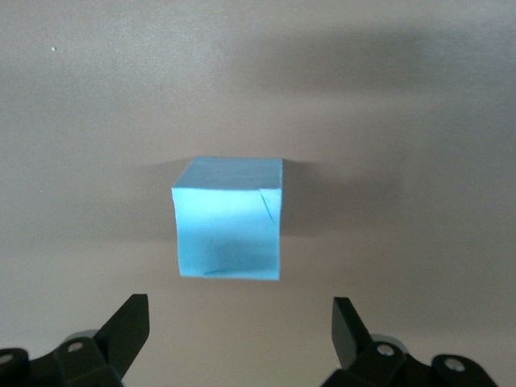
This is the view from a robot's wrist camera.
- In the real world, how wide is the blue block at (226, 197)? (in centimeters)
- 5.5 centimeters
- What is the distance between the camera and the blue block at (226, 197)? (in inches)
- 6.4 inches
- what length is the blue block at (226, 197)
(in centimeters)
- 7.8 centimeters
